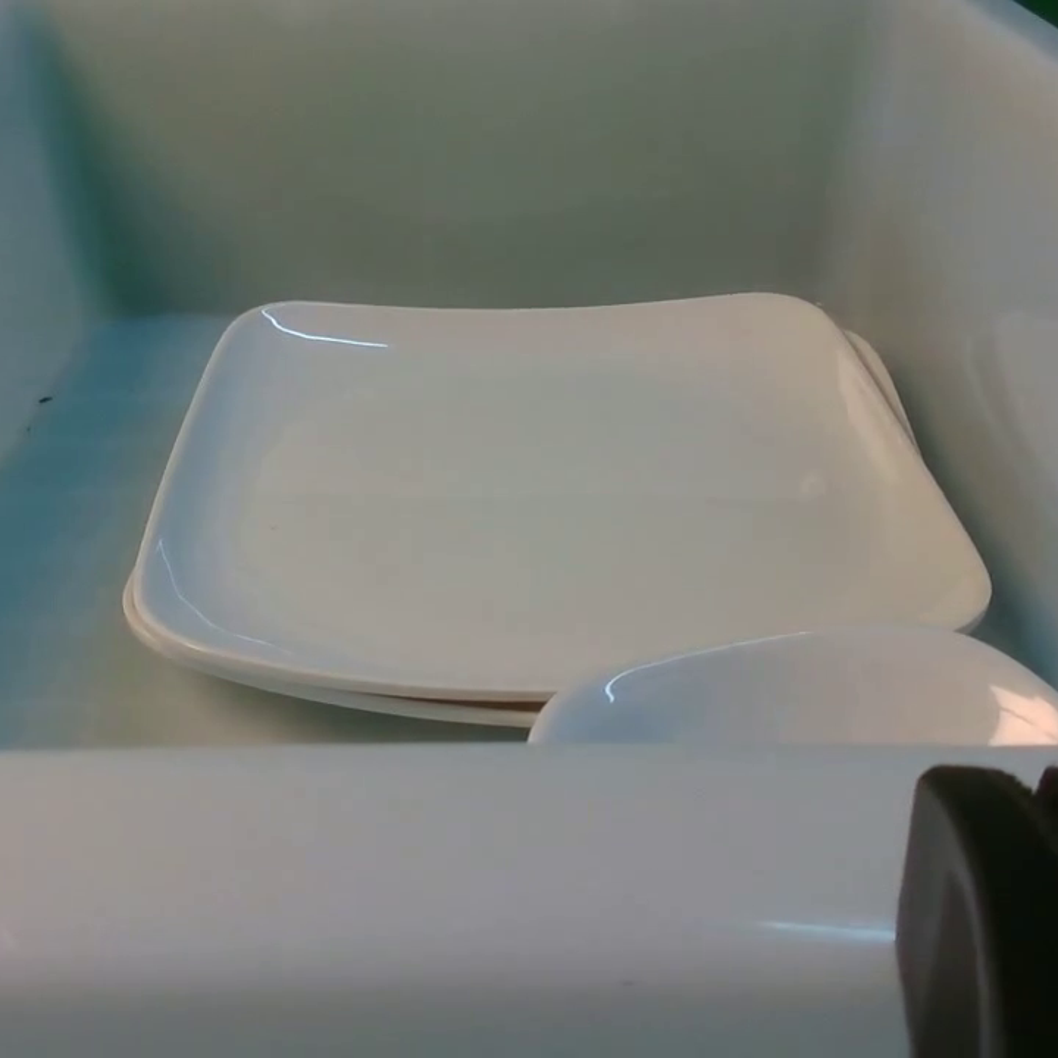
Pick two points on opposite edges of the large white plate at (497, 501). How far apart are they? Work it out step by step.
True size ~ 25.2 cm
Opposite edges: (155, 506), (941, 493)
Size in pixels = sqrt((941 - 155)**2 + (506 - 493)**2) = 786 px
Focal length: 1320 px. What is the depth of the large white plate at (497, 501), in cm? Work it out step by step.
Depth = focal length * true size / size in pixels = 1320 * 25.2 / 786 = 42.3 cm
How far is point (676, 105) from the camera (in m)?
0.540
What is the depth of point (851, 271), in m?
0.559
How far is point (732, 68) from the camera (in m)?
0.532
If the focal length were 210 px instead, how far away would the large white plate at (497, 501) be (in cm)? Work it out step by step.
Depth = focal length * true size / size in pixels = 210 * 25.2 / 786 = 6.7 cm
